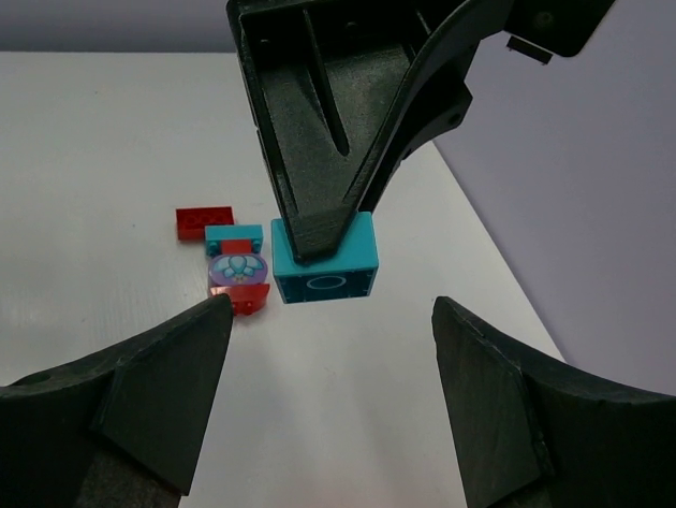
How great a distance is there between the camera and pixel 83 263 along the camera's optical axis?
0.446 metres

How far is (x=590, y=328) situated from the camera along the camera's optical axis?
1.671ft

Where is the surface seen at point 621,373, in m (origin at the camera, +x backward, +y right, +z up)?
(-0.483, 0.332, -0.139)

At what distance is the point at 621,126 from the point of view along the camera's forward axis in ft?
1.427

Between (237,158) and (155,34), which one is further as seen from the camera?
(155,34)

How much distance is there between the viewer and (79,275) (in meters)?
0.439

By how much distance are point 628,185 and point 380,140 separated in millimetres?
430

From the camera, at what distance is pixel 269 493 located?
0.381m

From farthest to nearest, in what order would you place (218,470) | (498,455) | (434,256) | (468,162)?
(468,162)
(434,256)
(218,470)
(498,455)

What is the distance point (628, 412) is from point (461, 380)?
6.8 centimetres

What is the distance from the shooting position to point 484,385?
0.093m

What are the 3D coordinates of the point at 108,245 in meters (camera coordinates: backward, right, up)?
(-0.464, -0.251, 0.009)

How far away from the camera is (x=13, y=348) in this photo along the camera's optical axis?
0.389 meters

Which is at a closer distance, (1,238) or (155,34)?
(1,238)

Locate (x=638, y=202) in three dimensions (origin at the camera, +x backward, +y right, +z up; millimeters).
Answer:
(-433, 316, 54)

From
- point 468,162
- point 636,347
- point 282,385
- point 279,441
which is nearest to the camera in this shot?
point 279,441

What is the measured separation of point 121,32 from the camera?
64.0 cm

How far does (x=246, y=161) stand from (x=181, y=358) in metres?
0.499

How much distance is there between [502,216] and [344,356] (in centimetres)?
31.6

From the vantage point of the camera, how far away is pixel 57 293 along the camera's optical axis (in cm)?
42.4

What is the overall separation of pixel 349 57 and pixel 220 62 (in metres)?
0.610

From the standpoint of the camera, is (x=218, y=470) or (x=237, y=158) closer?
(x=218, y=470)

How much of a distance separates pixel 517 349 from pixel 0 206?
546mm
